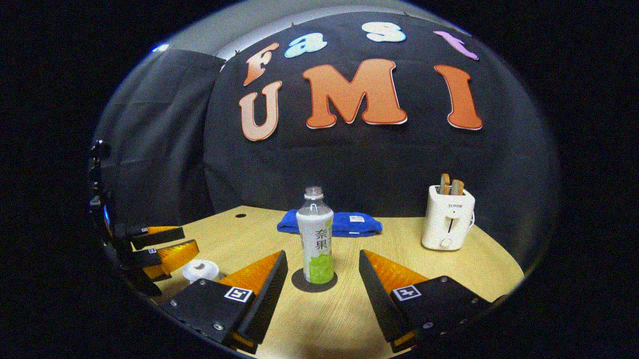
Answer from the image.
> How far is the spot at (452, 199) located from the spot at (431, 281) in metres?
0.293
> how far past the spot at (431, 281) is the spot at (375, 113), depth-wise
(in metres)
0.391
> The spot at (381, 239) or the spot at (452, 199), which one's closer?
spot at (452, 199)
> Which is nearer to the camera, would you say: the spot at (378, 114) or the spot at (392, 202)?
spot at (378, 114)
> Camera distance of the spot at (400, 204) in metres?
0.517
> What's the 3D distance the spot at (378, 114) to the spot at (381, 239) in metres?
0.438
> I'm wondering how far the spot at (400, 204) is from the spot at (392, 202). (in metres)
0.032
